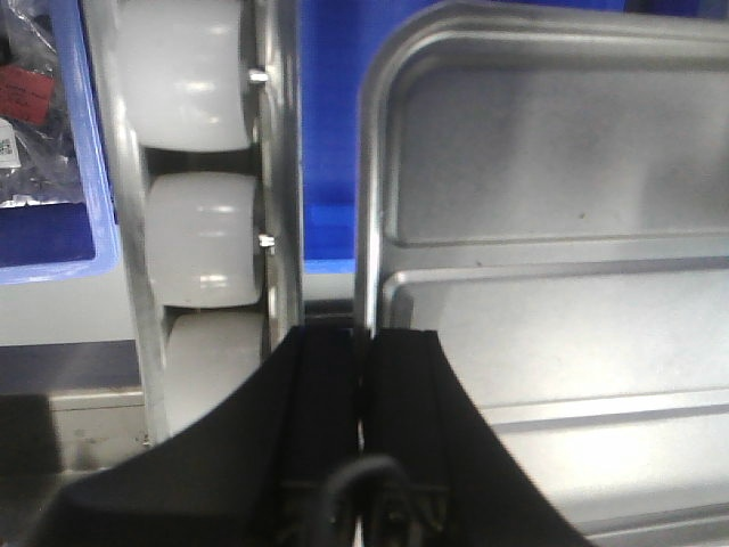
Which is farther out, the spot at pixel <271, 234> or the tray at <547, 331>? the tray at <547, 331>
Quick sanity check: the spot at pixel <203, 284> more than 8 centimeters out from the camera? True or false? true
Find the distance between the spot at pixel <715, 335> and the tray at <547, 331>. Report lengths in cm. 5 centimeters
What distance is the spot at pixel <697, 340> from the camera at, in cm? 16 centimeters
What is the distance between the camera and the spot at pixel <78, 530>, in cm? 5 centimeters
